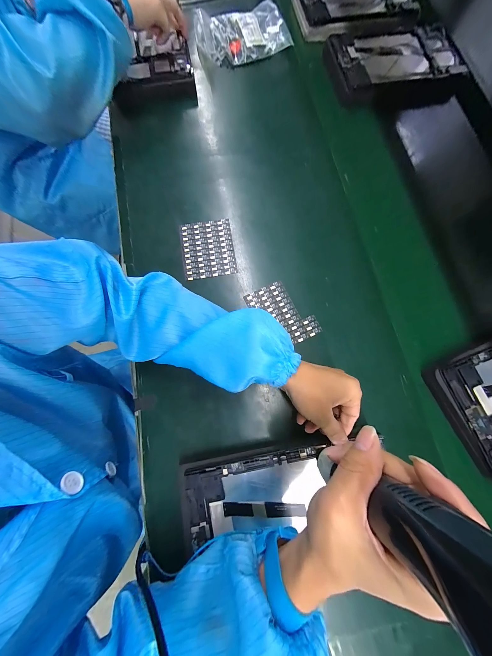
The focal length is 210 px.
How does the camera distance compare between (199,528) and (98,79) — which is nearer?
(199,528)

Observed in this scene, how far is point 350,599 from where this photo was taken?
0.249 metres

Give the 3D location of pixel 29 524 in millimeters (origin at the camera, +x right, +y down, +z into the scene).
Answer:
(-163, 147, 158)

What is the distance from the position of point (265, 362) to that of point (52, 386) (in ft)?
0.667

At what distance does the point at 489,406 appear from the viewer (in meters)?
0.280

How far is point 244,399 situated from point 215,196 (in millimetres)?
334

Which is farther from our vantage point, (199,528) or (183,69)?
(183,69)

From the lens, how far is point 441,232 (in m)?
1.034

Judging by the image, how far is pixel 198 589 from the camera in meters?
0.188

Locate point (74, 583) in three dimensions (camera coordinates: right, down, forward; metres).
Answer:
(-0.173, 0.256, 0.211)

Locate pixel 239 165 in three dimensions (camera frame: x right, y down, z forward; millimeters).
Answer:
(-12, -293, 389)

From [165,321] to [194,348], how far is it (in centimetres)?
4.8

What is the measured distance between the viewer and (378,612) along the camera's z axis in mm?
244

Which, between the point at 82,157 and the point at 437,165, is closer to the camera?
the point at 82,157

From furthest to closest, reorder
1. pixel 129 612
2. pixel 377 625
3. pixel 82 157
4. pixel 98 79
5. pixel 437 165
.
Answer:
pixel 437 165
pixel 82 157
pixel 98 79
pixel 377 625
pixel 129 612

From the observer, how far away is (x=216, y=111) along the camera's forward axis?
0.410 metres

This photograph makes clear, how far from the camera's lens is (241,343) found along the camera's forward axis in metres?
0.218

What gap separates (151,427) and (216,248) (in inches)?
11.11

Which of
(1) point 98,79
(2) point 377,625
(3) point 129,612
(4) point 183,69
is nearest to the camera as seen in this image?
(3) point 129,612

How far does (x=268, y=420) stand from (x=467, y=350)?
0.973ft

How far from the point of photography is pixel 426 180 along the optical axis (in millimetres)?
840

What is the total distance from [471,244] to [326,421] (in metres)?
1.310

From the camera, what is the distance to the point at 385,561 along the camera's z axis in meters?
0.118
